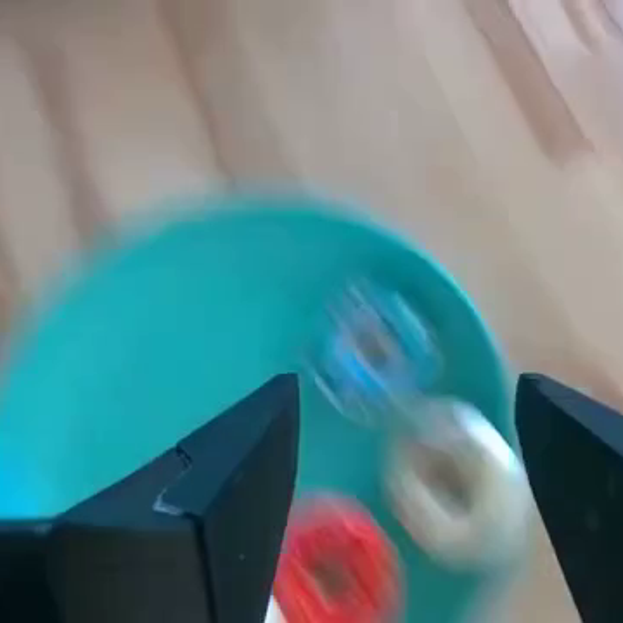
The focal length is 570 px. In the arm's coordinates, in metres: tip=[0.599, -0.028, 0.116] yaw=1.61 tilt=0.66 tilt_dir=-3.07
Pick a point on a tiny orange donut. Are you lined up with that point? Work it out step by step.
Tiny orange donut: pixel (338, 587)
Where the gripper would land if lowered vertically: (405, 439)
Error right in the picture ≈ -0.024 m
Error up in the picture ≈ -0.049 m
Picture right, in the arm's axes = (cos(yaw), sin(yaw)) = (cos(1.61), sin(1.61)) = (-0.039, 0.999)
Picture up, in the arm's axes = (-sin(yaw), cos(yaw)) = (-0.999, -0.039)
Move = error right * picture right + error up * picture up = -0.024 * (-0.039, 0.999) + (-0.049) * (-0.999, -0.039) = (0.050, -0.022) m
Goal = tip + move = (0.599, -0.028) + (0.050, -0.022) = (0.649, -0.050) m
Length of the move = sqrt(0.050^2 + (-0.022)^2) = 0.055 m
Lined up (within 0.02 m)? 0.055 >= 0.02, so no
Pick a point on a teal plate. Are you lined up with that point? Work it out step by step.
Teal plate: pixel (184, 317)
Where the gripper would land if lowered vertically: (405, 439)
Error right in the picture ≈ -0.088 m
Error up in the picture ≈ 0.048 m
Picture right, in the arm's axes = (cos(yaw), sin(yaw)) = (cos(1.61), sin(1.61)) = (-0.039, 0.999)
Picture up, in the arm's axes = (-sin(yaw), cos(yaw)) = (-0.999, -0.039)
Move = error right * picture right + error up * picture up = -0.088 * (-0.039, 0.999) + 0.048 * (-0.999, -0.039) = (-0.045, -0.090) m
Goal = tip + move = (0.599, -0.028) + (-0.045, -0.090) = (0.554, -0.118) m
Length of the move = sqrt((-0.045)^2 + (-0.090)^2) = 0.101 m
Lined up (within 0.02 m)? 0.101 >= 0.02, so no
